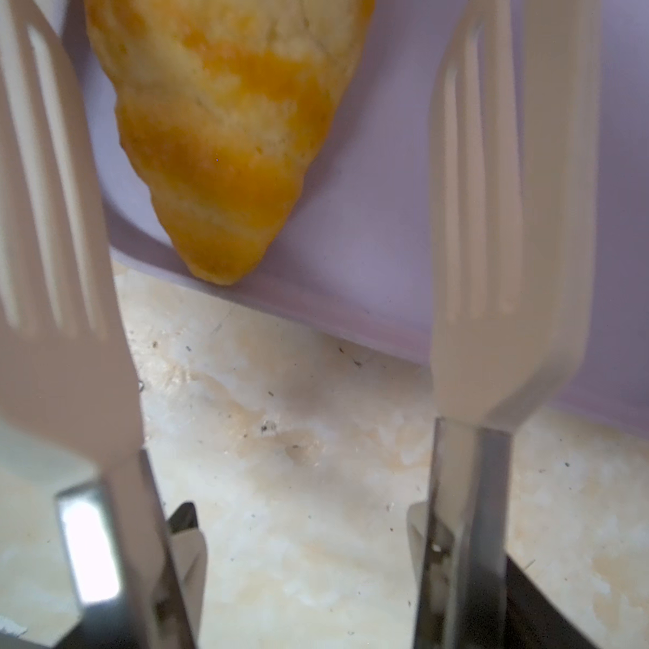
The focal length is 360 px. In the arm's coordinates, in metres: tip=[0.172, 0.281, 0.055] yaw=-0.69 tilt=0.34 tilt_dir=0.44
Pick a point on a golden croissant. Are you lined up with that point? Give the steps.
Golden croissant: pixel (231, 75)
Going straight down, the gripper lands at: (294, 436)
Offset right in the image ≈ -0.017 m
Offset up in the image ≈ 0.099 m
Image right, in the arm's axes = (cos(yaw), sin(yaw)) = (cos(-0.69), sin(-0.69)) = (0.771, -0.637)
Image up, in the arm's axes = (-sin(yaw), cos(yaw)) = (0.637, 0.771)
Move = offset right · image right + offset up · image up = -0.017 · (0.771, -0.637) + 0.099 · (0.637, 0.771) = (0.050, 0.087) m
Goal = tip + move = (0.172, 0.281) + (0.050, 0.087) = (0.222, 0.368) m
Distance to move = √(0.050² + 0.087²) = 0.100 m
Lined up (within 0.02 m)? 0.100 ≥ 0.02, so no
